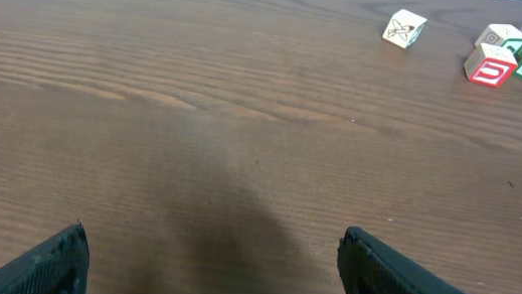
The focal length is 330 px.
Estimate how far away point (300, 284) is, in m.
0.188
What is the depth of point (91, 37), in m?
0.341
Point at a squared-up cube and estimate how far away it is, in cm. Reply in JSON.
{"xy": [405, 25], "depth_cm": 36.5}
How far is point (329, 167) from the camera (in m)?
0.248
